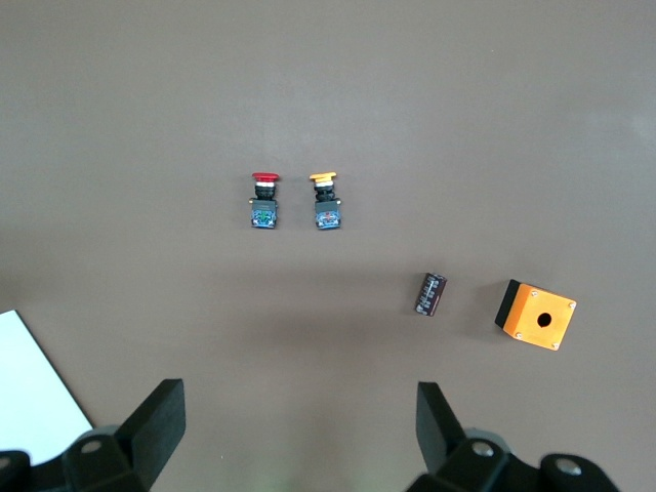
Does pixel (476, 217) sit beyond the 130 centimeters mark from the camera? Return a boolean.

false

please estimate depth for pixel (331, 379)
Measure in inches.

It's about 25 inches away.

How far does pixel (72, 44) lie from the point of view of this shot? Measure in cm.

56 centimeters from the camera.

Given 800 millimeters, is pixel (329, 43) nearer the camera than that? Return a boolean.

true

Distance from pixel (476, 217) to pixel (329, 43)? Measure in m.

Best guess: 0.34 meters.

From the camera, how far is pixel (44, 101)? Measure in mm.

568 millimeters.

